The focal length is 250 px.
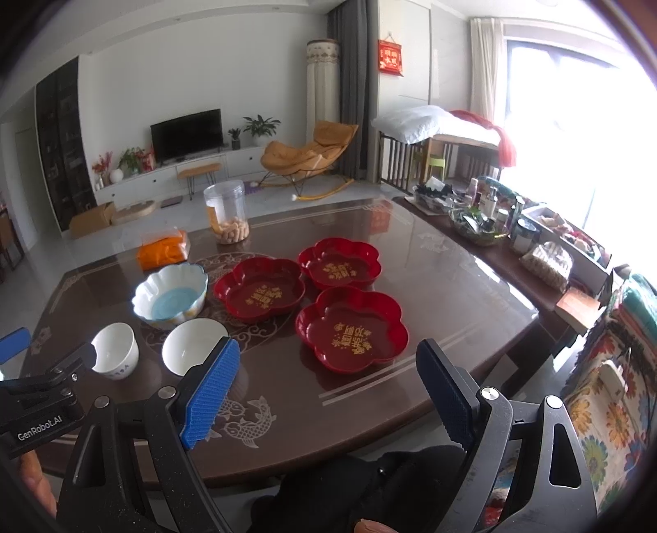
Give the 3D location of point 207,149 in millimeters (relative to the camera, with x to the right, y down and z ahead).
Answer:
(-1382, -1438, 2524)

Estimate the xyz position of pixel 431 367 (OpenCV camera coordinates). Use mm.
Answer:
(46, 41, 96)

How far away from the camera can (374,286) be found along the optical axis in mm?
527

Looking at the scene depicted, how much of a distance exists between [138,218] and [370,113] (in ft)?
8.905

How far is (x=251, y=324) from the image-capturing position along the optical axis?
44.2 cm

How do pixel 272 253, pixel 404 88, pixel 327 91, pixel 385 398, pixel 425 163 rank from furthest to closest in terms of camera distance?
pixel 327 91, pixel 404 88, pixel 425 163, pixel 272 253, pixel 385 398

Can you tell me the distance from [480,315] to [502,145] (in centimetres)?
258.6

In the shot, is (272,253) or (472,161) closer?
(272,253)

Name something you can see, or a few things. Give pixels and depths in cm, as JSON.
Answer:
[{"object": "small white bowl", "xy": [115, 351], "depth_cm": 33.2}, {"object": "scalloped blue-and-white bowl", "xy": [171, 296], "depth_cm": 47.7}]

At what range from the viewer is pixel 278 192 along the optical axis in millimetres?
2256

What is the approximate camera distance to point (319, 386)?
0.345 m

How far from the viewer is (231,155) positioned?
2.559 metres

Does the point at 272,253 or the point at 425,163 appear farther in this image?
the point at 425,163

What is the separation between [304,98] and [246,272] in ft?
9.872

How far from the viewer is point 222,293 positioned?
475 millimetres

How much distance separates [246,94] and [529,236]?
3.051m

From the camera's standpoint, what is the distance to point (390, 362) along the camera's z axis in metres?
0.375

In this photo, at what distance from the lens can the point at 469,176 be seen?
112.69 inches
